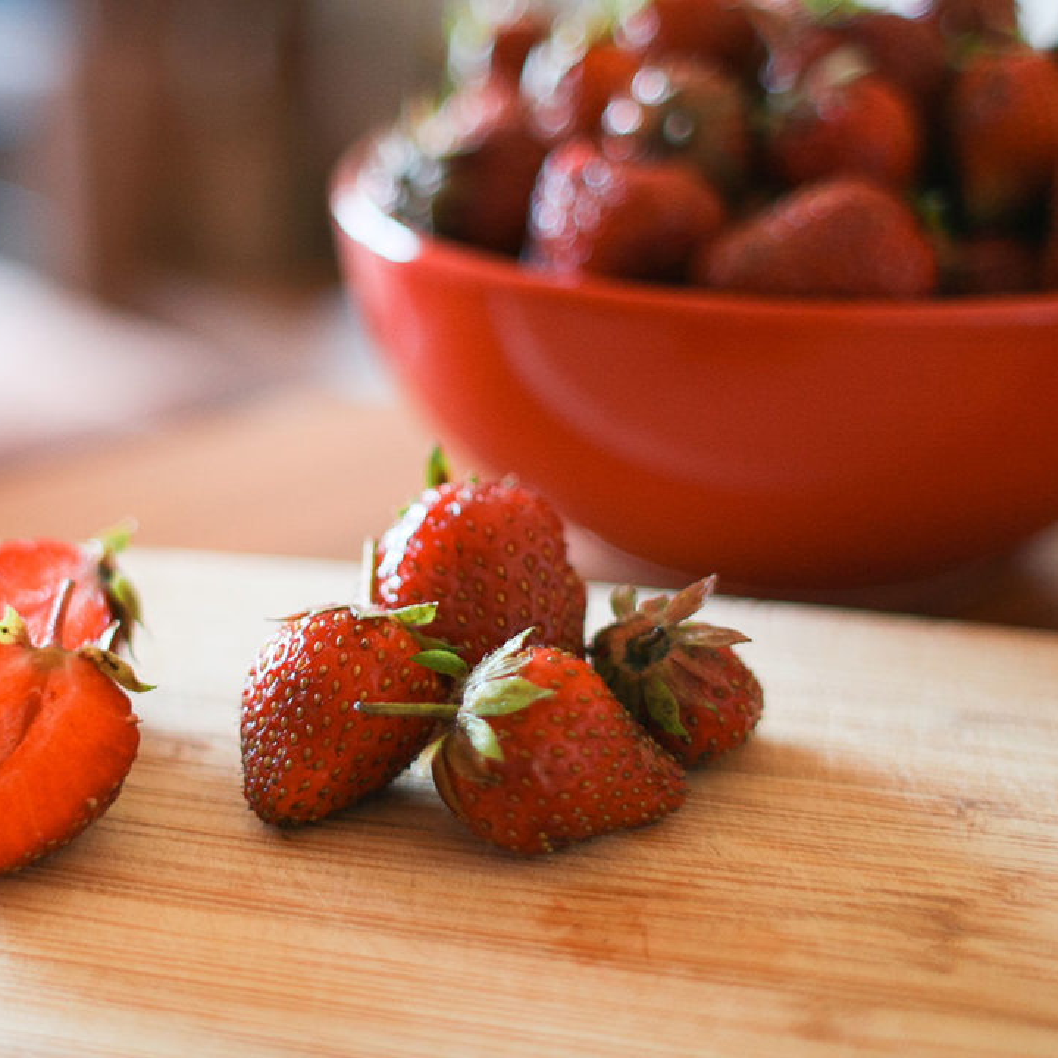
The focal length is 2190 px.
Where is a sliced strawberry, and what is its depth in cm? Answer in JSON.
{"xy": [21, 594], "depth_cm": 31.1}
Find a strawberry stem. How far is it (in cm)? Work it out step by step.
Location: (407, 707)
Edge pixels: (351, 706), (456, 710)
Size in the image = sqrt((456 - 351)**2 + (710 - 706)**2) = 105 px
True size ~ 1.3 cm
Depth = focal length * true size / size in the image = 2190 * 1.3 / 105 = 27.1 cm
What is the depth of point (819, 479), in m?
0.347
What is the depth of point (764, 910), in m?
0.272
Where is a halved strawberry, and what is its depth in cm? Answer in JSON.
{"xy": [3, 751], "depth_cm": 27.5}
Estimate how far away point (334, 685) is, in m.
0.276
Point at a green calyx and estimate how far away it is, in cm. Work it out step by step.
Location: (475, 706)
Edge pixels: (425, 751), (526, 659)
Size in the image = sqrt((526 - 425)**2 + (751 - 659)**2) = 137 px
True size ~ 1.7 cm
Depth = focal length * true size / size in the image = 2190 * 1.7 / 137 = 27.2 cm
